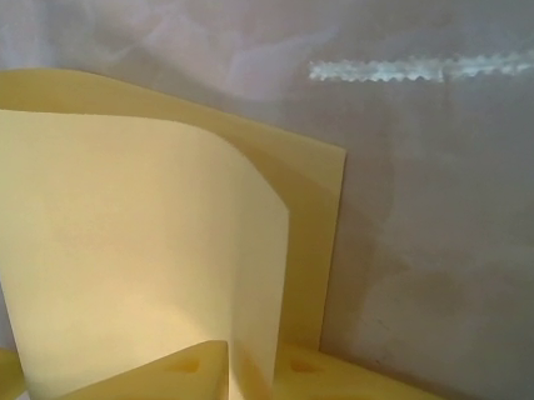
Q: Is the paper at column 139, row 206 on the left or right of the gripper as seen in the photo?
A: left
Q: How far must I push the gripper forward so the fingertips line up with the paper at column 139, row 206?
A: approx. 1.8 centimetres
